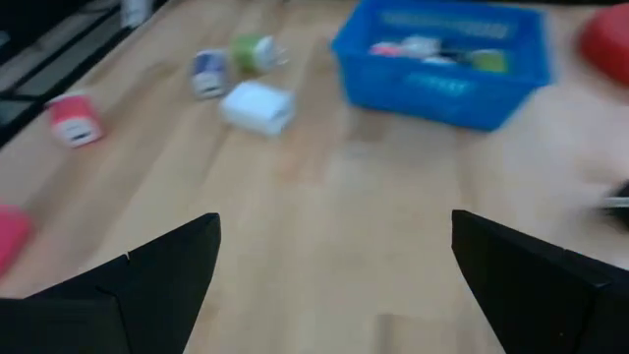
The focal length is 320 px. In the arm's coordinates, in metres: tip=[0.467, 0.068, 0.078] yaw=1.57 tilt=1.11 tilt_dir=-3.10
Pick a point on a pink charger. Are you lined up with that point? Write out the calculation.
Pink charger: pixel (21, 222)
Spot straight below the gripper: (345, 317)
Gap right in the image ~ -0.217 m
Gap up in the image ~ 0.062 m
Image right, in the arm's axes = (cos(yaw), sin(yaw)) = (cos(1.57), sin(1.57)) = (0.001, 1.000)
Image up, in the arm's axes = (-sin(yaw), cos(yaw)) = (-1.000, 0.001)
Move = gap right * image right + gap up * image up = -0.217 * (0.001, 1.000) + 0.062 * (-1.000, 0.001) = (-0.062, -0.217) m
Target = tip + move = (0.467, 0.068) + (-0.062, -0.217) = (0.405, -0.149) m
Length of the move = sqrt((-0.062)**2 + (-0.217)**2) = 0.226 m
Lined up (within 0.02 m)? 0.226 >= 0.02, so no
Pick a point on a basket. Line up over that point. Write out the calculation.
Basket: pixel (462, 96)
Spot straight below the gripper: (345, 317)
Gap right in the image ~ 0.097 m
Gap up in the image ~ 0.143 m
Image right, in the arm's axes = (cos(yaw), sin(yaw)) = (cos(1.57), sin(1.57)) = (0.001, 1.000)
Image up, in the arm's axes = (-sin(yaw), cos(yaw)) = (-1.000, 0.001)
Move = gap right * image right + gap up * image up = 0.097 * (0.001, 1.000) + 0.143 * (-1.000, 0.001) = (-0.143, 0.097) m
Target = tip + move = (0.467, 0.068) + (-0.143, 0.097) = (0.324, 0.165) m
Length of the move = sqrt((-0.143)**2 + 0.097**2) = 0.173 m
Lined up before moving (within 0.02 m)? 0.173 >= 0.02, so no
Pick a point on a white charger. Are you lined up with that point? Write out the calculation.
White charger: pixel (258, 106)
Spot straight below the gripper: (345, 317)
Gap right in the image ~ -0.059 m
Gap up in the image ~ 0.153 m
Image right, in the arm's axes = (cos(yaw), sin(yaw)) = (cos(1.57), sin(1.57)) = (0.001, 1.000)
Image up, in the arm's axes = (-sin(yaw), cos(yaw)) = (-1.000, 0.001)
Move = gap right * image right + gap up * image up = -0.059 * (0.001, 1.000) + 0.153 * (-1.000, 0.001) = (-0.153, -0.059) m
Target = tip + move = (0.467, 0.068) + (-0.153, -0.059) = (0.314, 0.009) m
Length of the move = sqrt((-0.153)**2 + (-0.059)**2) = 0.164 m
Lined up (within 0.02 m)? 0.164 >= 0.02, so no
